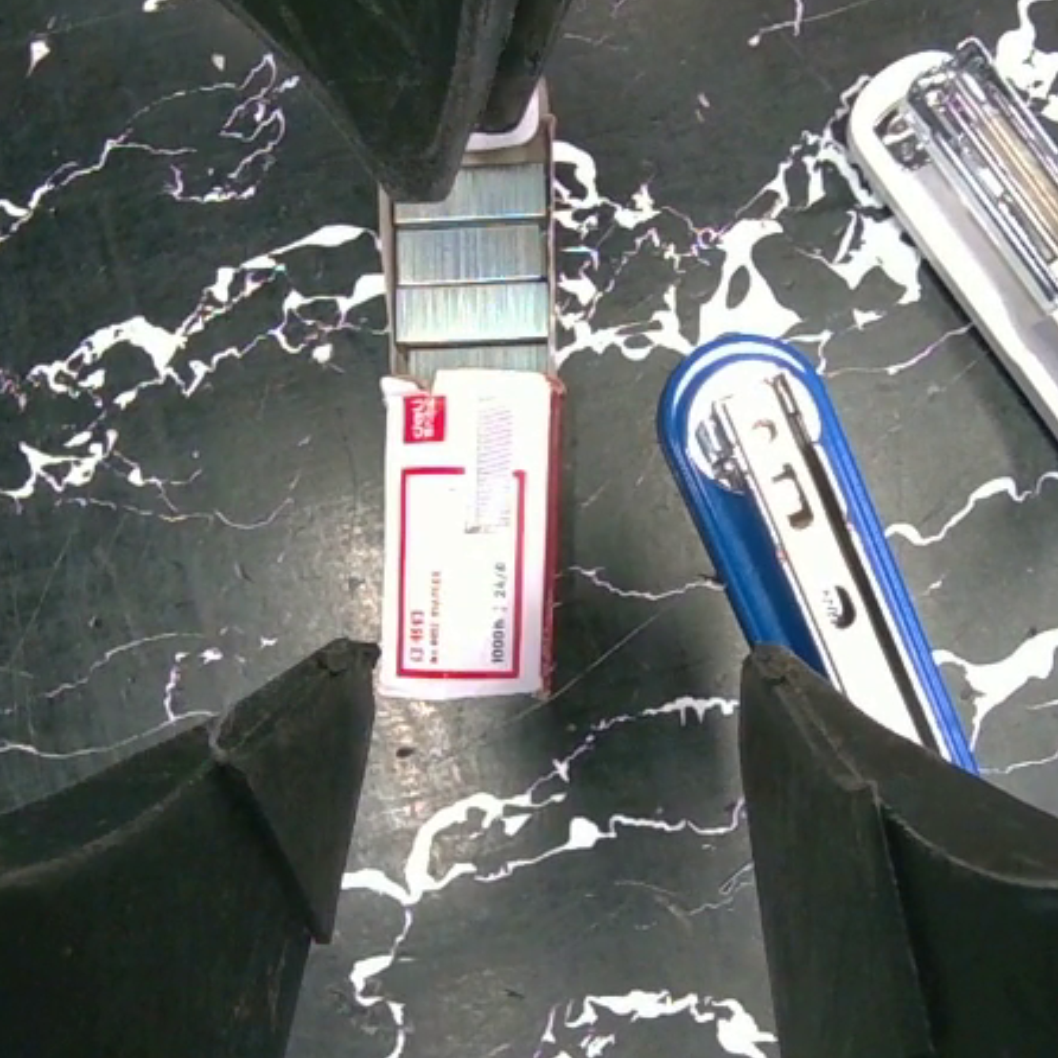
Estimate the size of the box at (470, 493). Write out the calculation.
True span ≈ 6.6 cm
Edges: (467, 697), (472, 372)
Apparent span = √((472 − 467)² + (697 − 372)²) = 325 px
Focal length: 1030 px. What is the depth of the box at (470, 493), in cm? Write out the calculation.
Depth = focal length × true span ÷ apparent span = 1030 × 6.6 ÷ 325 = 20.9 cm
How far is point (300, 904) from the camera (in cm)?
11.2
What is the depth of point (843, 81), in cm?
23.0
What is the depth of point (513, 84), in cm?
18.2
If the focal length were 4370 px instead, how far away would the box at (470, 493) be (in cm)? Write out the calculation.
Depth = focal length × true span ÷ apparent span = 4370 × 6.6 ÷ 325 = 88.7 cm
